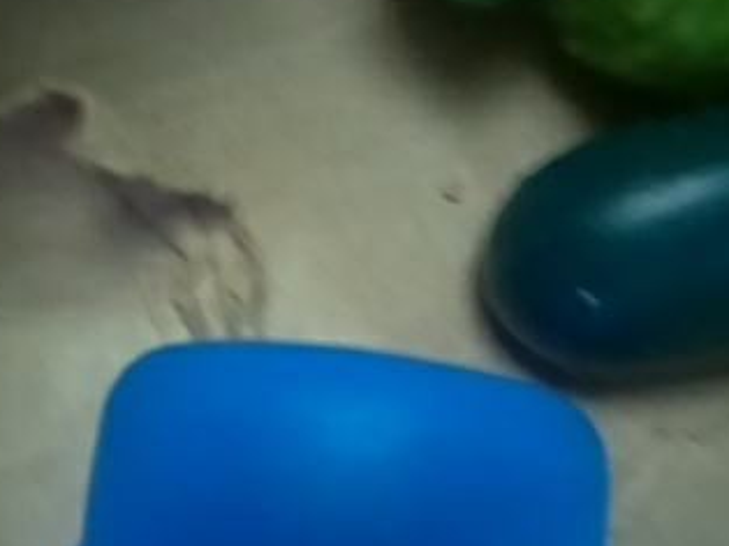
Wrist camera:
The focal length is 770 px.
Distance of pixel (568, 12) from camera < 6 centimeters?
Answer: Nope.
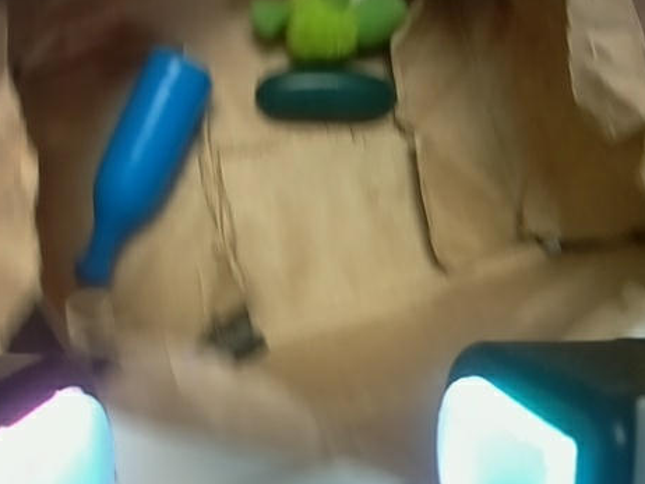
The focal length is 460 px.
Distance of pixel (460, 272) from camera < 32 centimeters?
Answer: Yep.
